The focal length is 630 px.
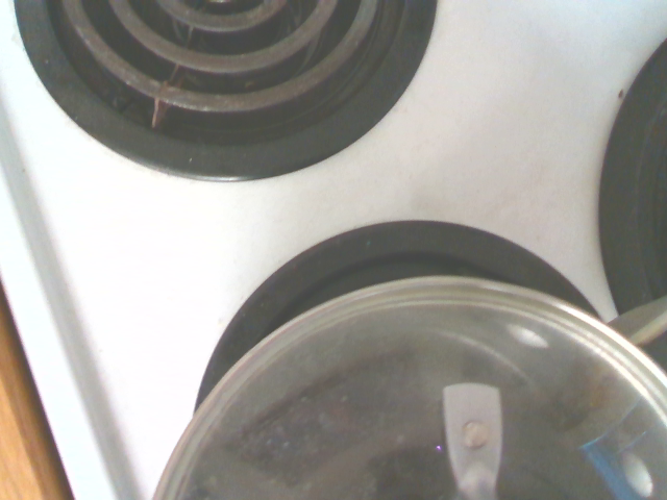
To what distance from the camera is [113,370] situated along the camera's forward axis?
0.260m

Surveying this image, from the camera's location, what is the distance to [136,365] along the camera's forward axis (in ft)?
0.856

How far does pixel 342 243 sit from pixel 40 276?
0.124 meters

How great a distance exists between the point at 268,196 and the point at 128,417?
107 millimetres

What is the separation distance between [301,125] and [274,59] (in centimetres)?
2.9

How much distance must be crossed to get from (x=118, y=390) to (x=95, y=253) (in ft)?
0.187

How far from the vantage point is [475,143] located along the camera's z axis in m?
0.281

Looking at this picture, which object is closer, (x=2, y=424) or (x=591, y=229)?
(x=2, y=424)

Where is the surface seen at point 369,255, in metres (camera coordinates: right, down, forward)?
(0.014, 0.005, 0.262)

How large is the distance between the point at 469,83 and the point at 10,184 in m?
0.201

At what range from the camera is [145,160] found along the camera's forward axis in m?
0.266

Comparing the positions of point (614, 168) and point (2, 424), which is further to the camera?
point (614, 168)

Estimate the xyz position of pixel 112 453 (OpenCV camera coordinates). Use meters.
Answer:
(-0.089, 0.083, 0.254)

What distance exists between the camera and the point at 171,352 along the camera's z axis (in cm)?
26.3

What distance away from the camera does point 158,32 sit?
10.62 inches

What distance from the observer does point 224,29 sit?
0.872 feet

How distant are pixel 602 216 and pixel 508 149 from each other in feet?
0.164

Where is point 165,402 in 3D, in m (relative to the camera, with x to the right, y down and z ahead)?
(-0.069, 0.065, 0.260)

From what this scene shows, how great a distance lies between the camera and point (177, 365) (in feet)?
0.860

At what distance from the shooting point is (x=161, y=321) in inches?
10.38
